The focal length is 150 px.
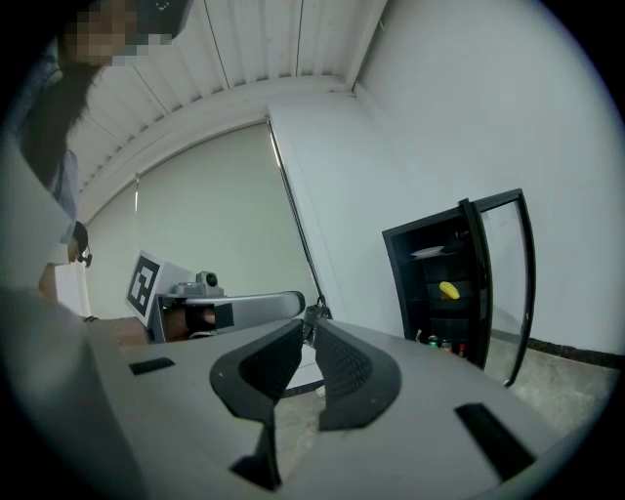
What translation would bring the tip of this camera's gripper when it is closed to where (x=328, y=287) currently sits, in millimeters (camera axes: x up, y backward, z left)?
(-228, -905, -116)

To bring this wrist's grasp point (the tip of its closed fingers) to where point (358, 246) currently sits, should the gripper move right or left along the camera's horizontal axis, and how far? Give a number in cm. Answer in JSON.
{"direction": "right", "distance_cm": 34.8}

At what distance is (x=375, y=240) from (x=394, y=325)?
0.735m

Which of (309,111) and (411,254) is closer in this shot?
(411,254)

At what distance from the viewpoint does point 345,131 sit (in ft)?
3.756

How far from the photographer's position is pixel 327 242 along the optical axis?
3.405ft

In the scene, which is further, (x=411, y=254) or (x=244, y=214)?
(x=244, y=214)

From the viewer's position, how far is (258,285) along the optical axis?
44.49 inches

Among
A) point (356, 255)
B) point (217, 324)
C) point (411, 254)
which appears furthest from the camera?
point (356, 255)

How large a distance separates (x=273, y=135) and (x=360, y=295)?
62.30 inches

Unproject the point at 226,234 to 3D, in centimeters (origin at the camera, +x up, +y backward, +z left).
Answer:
(10.7, -112.1, 72.3)

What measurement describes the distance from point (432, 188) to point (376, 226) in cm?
58.0

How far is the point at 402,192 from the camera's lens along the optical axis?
3.806 ft

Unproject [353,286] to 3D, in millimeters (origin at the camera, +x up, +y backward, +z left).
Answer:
(-285, -1039, -292)

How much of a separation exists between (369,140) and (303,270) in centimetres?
136.3

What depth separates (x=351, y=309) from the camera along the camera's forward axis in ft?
3.357

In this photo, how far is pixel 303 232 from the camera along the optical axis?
1168 millimetres

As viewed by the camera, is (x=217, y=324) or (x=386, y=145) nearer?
(x=217, y=324)

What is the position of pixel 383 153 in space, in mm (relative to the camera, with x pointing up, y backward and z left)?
(885, -1175, -661)

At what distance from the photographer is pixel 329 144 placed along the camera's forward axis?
1109 mm

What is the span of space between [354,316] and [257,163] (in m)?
1.540

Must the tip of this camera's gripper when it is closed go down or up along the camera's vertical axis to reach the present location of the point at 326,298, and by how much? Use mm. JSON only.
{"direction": "down", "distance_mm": 304}

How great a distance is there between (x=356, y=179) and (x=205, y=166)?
4.604 feet

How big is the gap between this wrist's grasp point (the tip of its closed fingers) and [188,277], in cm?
14.8

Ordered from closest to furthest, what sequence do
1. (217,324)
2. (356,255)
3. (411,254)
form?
(217,324) → (411,254) → (356,255)

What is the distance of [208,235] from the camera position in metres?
1.096

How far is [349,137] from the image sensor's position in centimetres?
114.2
